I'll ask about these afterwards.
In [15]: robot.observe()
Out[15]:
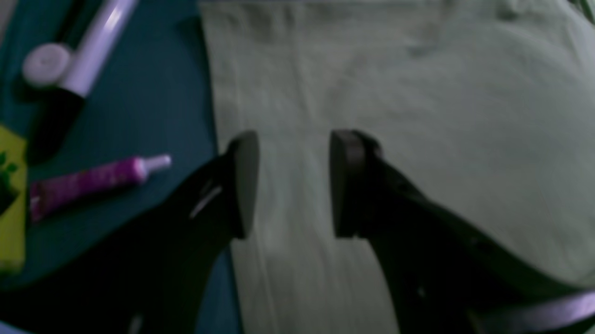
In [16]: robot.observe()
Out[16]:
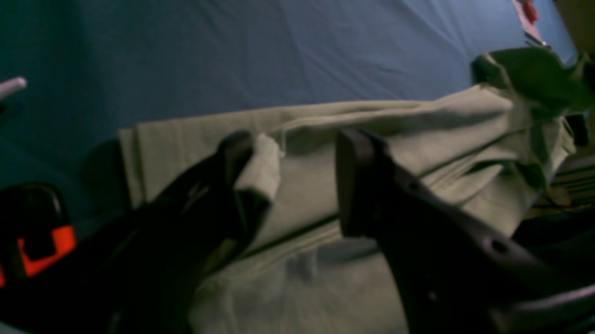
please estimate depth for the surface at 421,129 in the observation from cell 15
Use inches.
Approx. 7.8 inches.
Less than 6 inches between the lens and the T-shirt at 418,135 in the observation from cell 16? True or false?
False.
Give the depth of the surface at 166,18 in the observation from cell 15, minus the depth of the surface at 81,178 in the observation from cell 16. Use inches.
3.3 inches.
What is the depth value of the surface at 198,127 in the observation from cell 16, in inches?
Approx. 5.8 inches.
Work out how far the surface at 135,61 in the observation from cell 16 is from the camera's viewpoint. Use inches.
Approx. 5.5 inches.
